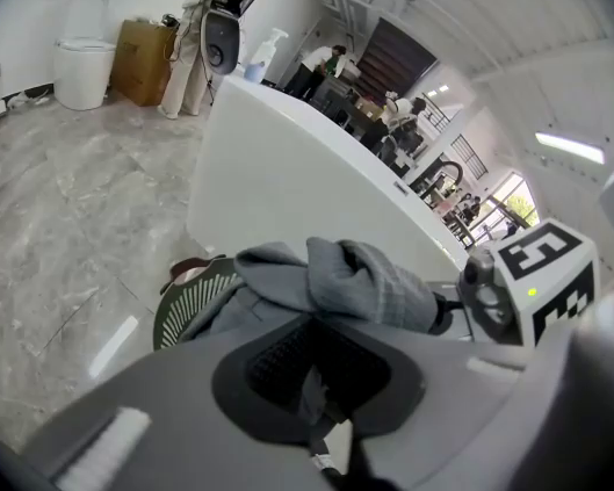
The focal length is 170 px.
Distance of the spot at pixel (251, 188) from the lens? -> 41.0 centimeters.
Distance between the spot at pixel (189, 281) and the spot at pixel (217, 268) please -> 6.3 centimeters.
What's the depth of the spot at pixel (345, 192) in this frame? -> 34.6 centimeters.
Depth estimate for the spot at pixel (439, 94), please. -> 278.3 centimeters.
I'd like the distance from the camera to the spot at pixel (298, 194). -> 38.1 centimeters.
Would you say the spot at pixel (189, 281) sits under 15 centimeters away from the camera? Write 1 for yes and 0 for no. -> 0
